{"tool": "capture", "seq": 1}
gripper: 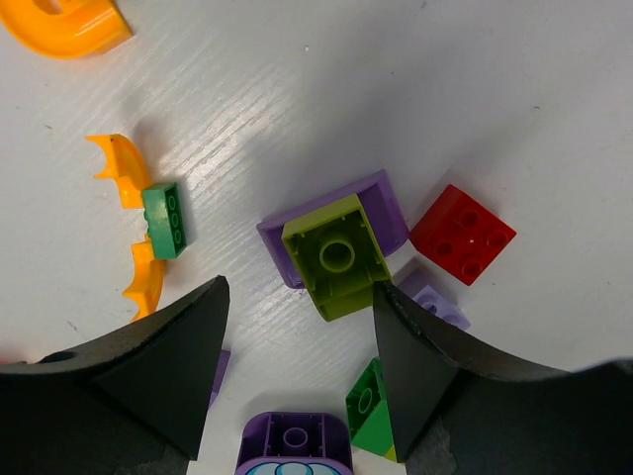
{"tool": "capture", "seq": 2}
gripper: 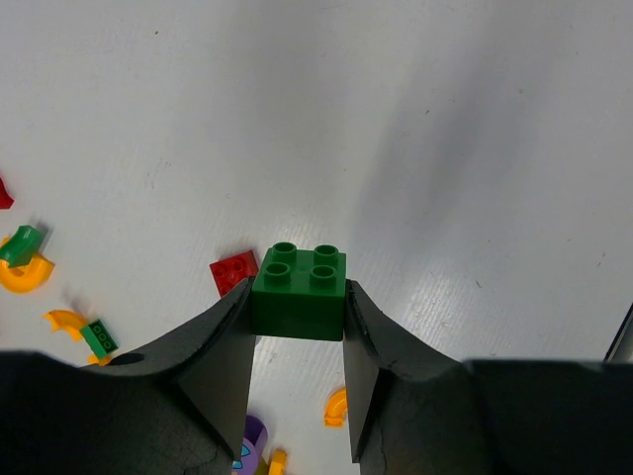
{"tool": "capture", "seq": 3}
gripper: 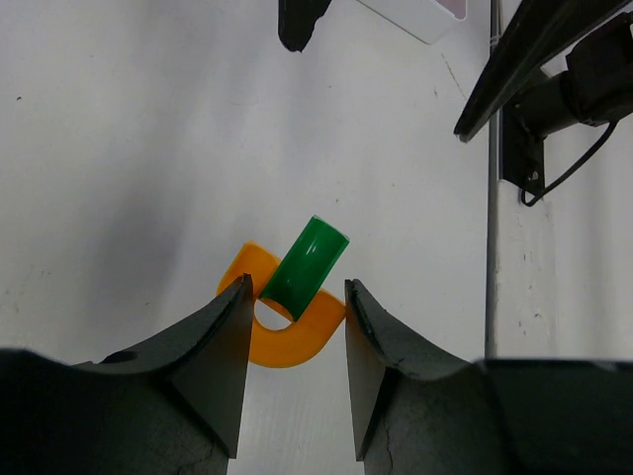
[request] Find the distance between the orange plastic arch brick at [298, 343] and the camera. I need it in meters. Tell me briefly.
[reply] Looks like 0.147 m.
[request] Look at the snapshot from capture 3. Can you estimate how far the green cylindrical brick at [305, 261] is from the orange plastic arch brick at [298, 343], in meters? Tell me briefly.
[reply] I'd say 0.036 m.
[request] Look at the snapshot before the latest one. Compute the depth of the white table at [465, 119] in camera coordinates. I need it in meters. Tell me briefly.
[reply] 0.286 m, roughly.
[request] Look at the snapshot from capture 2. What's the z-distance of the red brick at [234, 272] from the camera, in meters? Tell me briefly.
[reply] Close to 0.302 m.
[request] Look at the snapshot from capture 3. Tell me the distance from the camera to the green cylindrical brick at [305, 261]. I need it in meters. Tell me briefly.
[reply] Roughly 0.131 m from the viewpoint.
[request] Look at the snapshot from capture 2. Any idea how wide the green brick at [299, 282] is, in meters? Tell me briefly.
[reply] 0.031 m or so.
